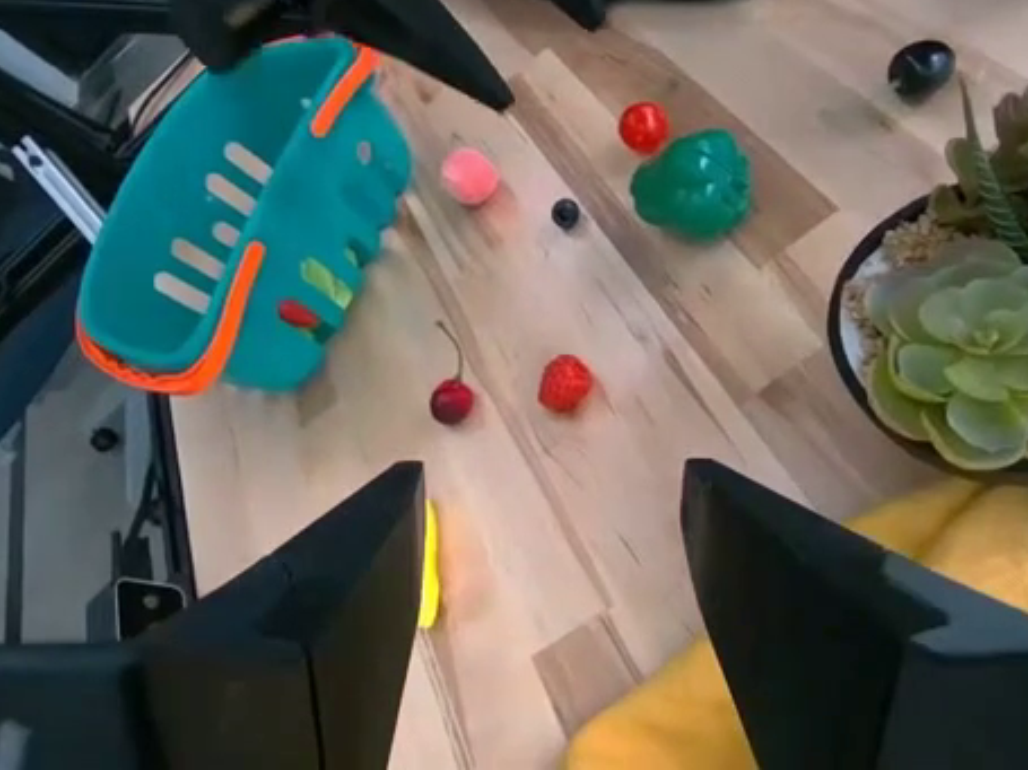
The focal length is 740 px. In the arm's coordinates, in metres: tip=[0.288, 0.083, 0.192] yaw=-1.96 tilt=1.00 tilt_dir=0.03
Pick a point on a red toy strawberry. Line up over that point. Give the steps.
Red toy strawberry: pixel (565, 385)
Spot straight below the gripper: (829, 657)
Offset right in the picture: about -0.087 m
Offset up in the picture: about 0.123 m
Picture right, in the arm's axes = (cos(yaw), sin(yaw)) = (cos(-1.96), sin(-1.96)) = (-0.379, -0.925)
Picture up, in the arm's axes = (-sin(yaw), cos(yaw)) = (0.925, -0.379)
Move = offset right * picture right + offset up * picture up = -0.087 * (-0.379, -0.925) + 0.123 * (0.925, -0.379) = (0.147, 0.034) m
Goal = tip + move = (0.288, 0.083) + (0.147, 0.034) = (0.435, 0.117) m
Distance to move = sqrt(0.147^2 + 0.034^2) = 0.151 m
Already lined up (within 0.02 m)? 0.151 >= 0.02, so no
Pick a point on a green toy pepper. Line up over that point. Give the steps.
Green toy pepper: pixel (692, 181)
Spot straight below the gripper: (829, 657)
Offset right in the picture: about -0.008 m
Offset up in the picture: about 0.193 m
Picture right, in the arm's axes = (cos(yaw), sin(yaw)) = (cos(-1.96), sin(-1.96)) = (-0.379, -0.925)
Picture up, in the arm's axes = (-sin(yaw), cos(yaw)) = (0.925, -0.379)
Move = offset right * picture right + offset up * picture up = -0.008 * (-0.379, -0.925) + 0.193 * (0.925, -0.379) = (0.182, -0.066) m
Goal = tip + move = (0.288, 0.083) + (0.182, -0.066) = (0.470, 0.017) m
Distance to move = sqrt(0.182^2 + (-0.066)^2) = 0.194 m
Already lined up (within 0.02 m)? 0.194 >= 0.02, so no
